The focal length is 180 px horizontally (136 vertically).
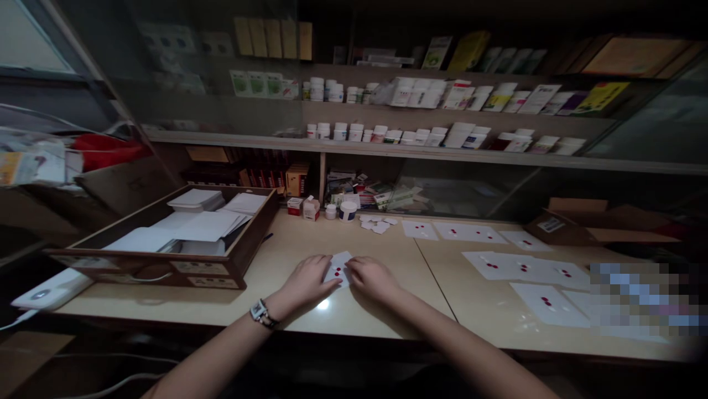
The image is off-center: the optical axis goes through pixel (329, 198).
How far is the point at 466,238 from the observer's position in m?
0.560

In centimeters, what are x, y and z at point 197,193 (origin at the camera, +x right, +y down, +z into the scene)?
(-42.7, -2.1, 56.6)

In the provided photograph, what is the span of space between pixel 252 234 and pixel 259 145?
1.022 feet

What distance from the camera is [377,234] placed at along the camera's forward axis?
547 mm

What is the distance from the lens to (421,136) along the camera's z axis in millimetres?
480

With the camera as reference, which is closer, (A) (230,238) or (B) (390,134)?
(A) (230,238)

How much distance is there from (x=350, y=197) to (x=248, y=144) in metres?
0.403

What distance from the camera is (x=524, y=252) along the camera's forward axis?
524mm

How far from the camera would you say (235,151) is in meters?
0.661

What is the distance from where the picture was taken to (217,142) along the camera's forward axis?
18.73 inches

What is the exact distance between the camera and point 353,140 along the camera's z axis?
1.604 feet

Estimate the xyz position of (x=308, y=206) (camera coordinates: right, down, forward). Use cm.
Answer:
(-6.7, 3.8, 55.4)

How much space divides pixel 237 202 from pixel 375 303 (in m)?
0.497

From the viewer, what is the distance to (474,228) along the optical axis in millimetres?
608

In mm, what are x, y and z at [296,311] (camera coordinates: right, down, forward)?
(-58, 269, 312)

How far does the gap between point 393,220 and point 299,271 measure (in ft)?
1.285

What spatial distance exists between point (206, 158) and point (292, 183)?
12.62 inches

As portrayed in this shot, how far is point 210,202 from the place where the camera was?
1.737 ft

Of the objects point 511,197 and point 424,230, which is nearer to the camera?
point 424,230

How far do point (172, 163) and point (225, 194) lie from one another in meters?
0.207

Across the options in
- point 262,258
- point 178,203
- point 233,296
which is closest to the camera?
point 233,296

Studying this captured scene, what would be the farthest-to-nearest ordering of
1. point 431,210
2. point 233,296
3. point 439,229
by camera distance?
1. point 431,210
2. point 439,229
3. point 233,296

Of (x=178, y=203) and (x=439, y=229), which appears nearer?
(x=178, y=203)
